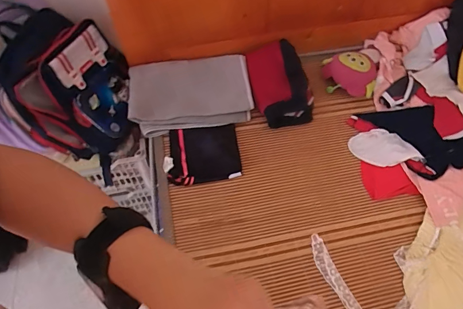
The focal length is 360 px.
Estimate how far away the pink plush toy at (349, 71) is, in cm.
109.7
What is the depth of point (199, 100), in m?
1.039
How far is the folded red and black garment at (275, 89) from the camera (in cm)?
107.1
